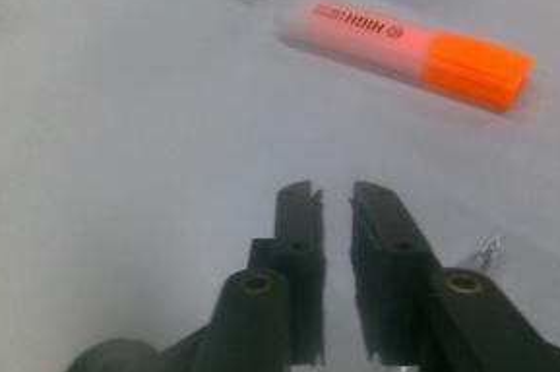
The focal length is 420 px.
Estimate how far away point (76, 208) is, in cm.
19.0
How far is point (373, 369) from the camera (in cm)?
13.7
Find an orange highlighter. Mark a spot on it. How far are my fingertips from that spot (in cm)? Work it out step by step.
Where the fingertips would meet: pixel (329, 213), depth ≈ 11.2 cm
Orange highlighter: pixel (469, 66), depth ≈ 17.4 cm
Ahead = object depth − fingertip depth = 17.4 − 11.2 = 6.2 cm
Right of the fingertips ≈ 6.3 cm
Down from the fingertips ≈ -5.7 cm
Distance = √(ahead² + right² + down²) = √(6.2² + 6.3² + (-5.7)²) = 10.5 cm
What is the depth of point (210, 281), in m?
0.161
